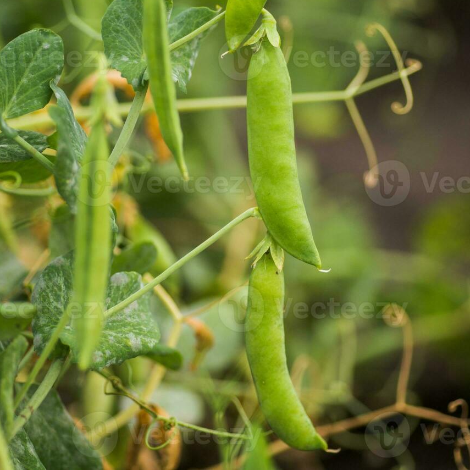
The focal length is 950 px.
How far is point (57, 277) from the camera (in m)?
0.308
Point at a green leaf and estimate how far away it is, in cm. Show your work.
Position in the image: (114, 330)
Endpoints: (33, 292), (158, 339)
Span in pixels = √((158 - 33)² + (339 - 292)²) = 134 px
Physical span ≈ 4.3 cm
Distance = focal length · physical span / span in pixels = 950 · 4.3 / 134 = 30.5 cm
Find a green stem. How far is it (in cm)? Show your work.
Position in the image: (180, 261)
Endpoints: (105, 316), (256, 208)
Span in pixels = √((256 - 105)² + (316 - 208)²) = 186 px
Physical span ≈ 5.8 cm
Distance = focal length · physical span / span in pixels = 950 · 5.8 / 186 = 29.6 cm
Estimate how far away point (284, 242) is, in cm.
31.8
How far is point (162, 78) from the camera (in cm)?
27.6
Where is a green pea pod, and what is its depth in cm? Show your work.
Position in the image: (93, 244)
Endpoints: (85, 368), (97, 126)
Span in pixels = √((97 - 85)² + (368 - 126)²) = 242 px
Physical span ≈ 6.6 cm
Distance = focal length · physical span / span in pixels = 950 · 6.6 / 242 = 25.9 cm
